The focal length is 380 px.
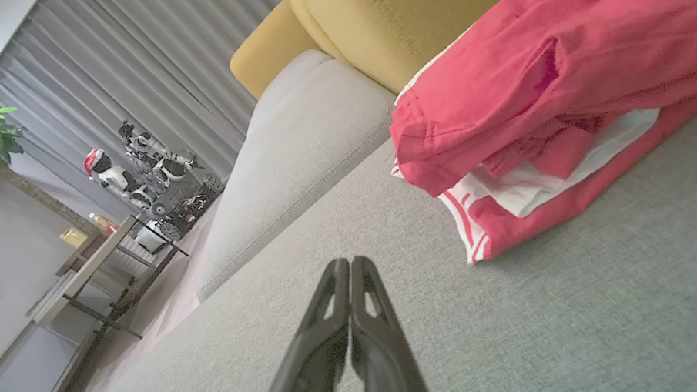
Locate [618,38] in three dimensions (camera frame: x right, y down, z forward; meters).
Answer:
(0.108, -0.063, 0.157)

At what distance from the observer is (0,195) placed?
9.750ft

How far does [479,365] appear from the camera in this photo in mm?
169

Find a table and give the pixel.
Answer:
(92, 266)

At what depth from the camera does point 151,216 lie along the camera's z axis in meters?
3.336

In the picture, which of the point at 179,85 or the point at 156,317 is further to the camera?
the point at 179,85

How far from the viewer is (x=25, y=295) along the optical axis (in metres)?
2.537

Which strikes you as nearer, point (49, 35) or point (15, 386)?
point (15, 386)

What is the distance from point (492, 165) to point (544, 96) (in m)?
0.040

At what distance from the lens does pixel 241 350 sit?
317 mm

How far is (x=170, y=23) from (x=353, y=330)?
156.27 inches

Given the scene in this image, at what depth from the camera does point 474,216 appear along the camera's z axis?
0.220 metres

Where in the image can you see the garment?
(568, 78)

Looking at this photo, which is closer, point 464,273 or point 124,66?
point 464,273

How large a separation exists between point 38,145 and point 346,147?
13.504 ft

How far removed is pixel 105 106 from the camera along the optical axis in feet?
11.602

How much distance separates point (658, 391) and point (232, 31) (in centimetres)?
388.2

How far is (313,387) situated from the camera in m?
0.063

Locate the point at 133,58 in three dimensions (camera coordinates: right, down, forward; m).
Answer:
(-1.895, -1.203, 3.453)
